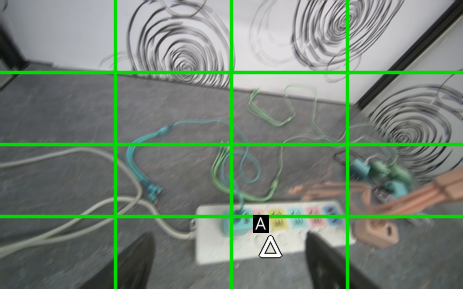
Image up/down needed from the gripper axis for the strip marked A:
Down.
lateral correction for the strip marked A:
Right.
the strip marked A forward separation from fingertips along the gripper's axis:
107 millimeters.
